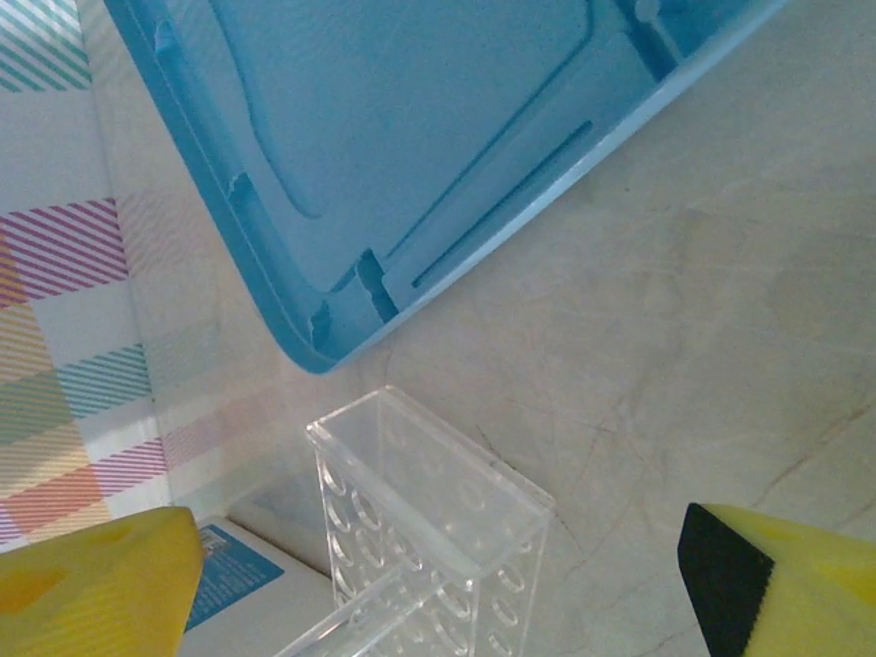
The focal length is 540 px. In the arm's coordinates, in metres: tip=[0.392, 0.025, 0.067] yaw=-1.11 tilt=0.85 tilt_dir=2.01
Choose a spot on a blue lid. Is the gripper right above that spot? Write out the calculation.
Blue lid: pixel (366, 143)
Going straight down, the gripper lands at: (614, 411)
Offset right in the image ≈ -0.082 m
Offset up in the image ≈ 0.054 m
Image right, in the arm's axes = (cos(yaw), sin(yaw)) = (cos(-1.11), sin(-1.11)) = (0.445, -0.896)
Image up, in the arm's axes = (-sin(yaw), cos(yaw)) = (0.896, 0.445)
Move = offset right · image right + offset up · image up = -0.082 · (0.445, -0.896) + 0.054 · (0.896, 0.445) = (0.012, 0.098) m
New position = tip + move = (0.392, 0.025) + (0.012, 0.098) = (0.404, 0.123) m
Distance to move = √(0.012² + 0.098²) = 0.099 m
Lined up (within 0.02 m)? 0.099 ≥ 0.02, so no
